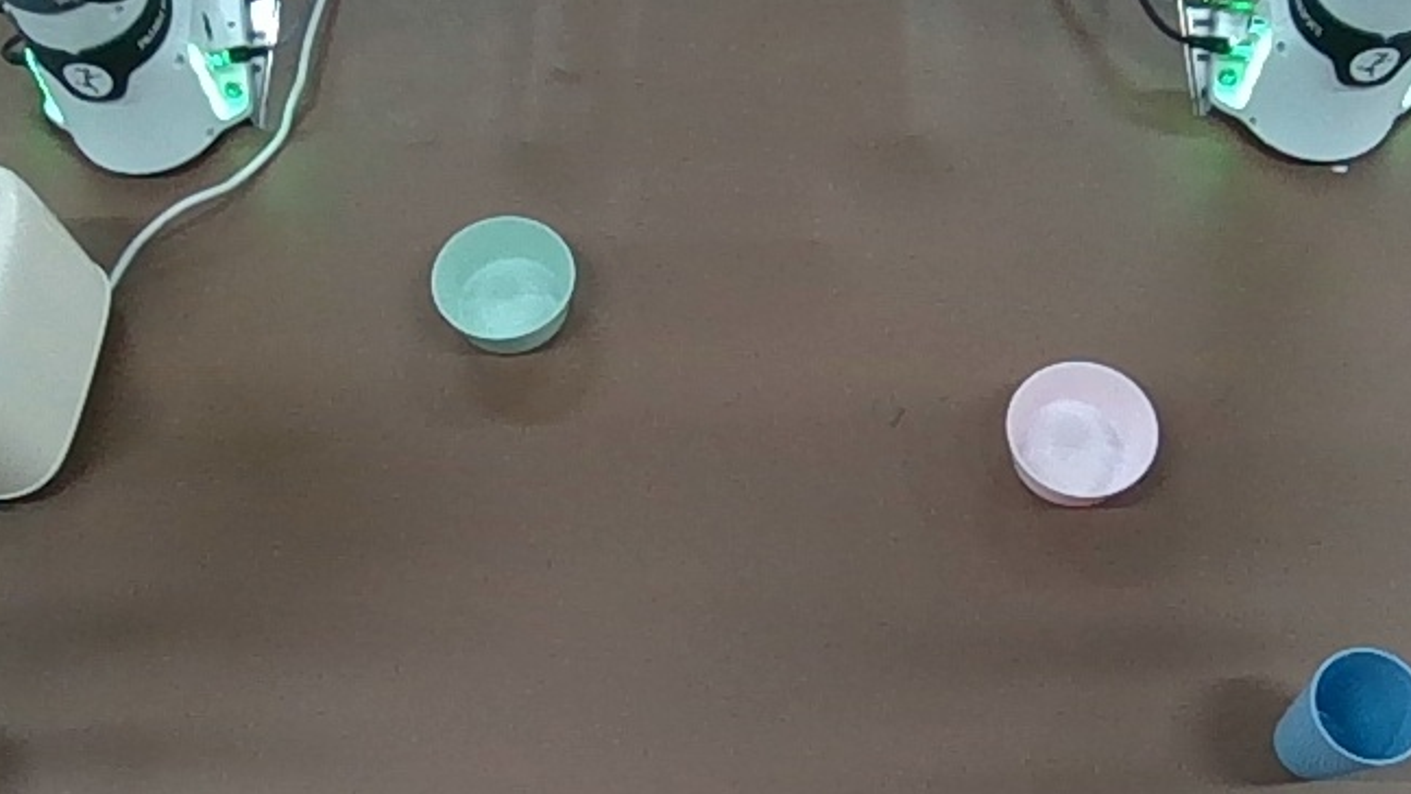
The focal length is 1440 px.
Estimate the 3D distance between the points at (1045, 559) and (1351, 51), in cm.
48.4
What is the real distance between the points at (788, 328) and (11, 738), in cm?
70.7
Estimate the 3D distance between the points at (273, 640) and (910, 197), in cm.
66.5
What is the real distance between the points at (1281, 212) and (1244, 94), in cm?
11.4
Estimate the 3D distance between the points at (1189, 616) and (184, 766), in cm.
79.0
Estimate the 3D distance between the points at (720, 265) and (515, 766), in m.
0.469
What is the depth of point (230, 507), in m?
1.187
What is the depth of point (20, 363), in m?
1.108
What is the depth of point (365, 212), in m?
1.284
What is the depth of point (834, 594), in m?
1.146
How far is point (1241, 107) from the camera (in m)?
1.276
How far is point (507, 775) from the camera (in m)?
1.102
